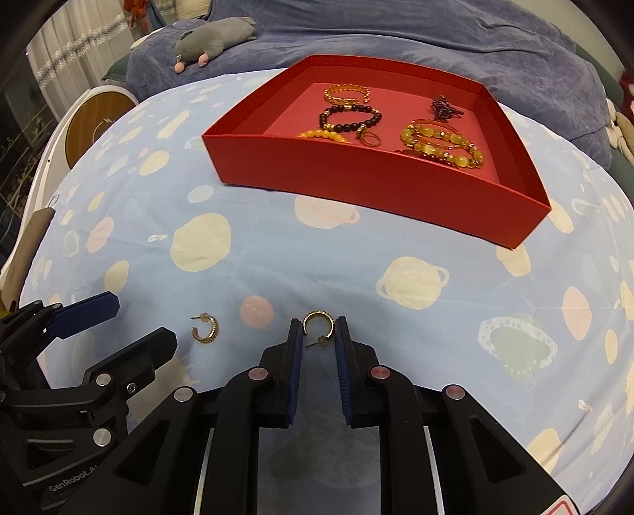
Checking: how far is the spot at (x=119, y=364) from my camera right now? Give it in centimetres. 7.1 cm
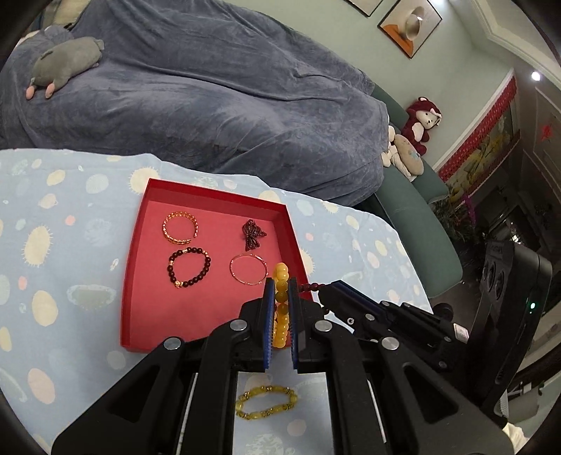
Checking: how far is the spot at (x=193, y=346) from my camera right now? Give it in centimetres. 6.9 cm
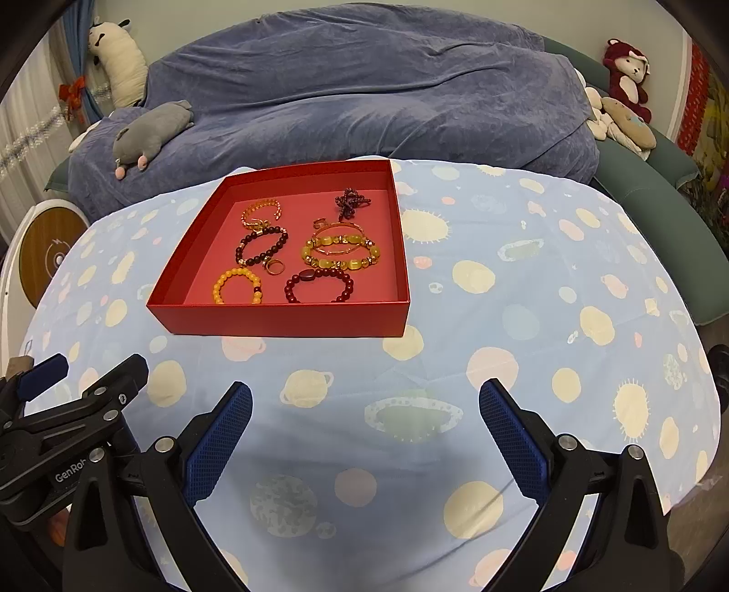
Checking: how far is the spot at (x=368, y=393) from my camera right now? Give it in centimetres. 21.2 cm
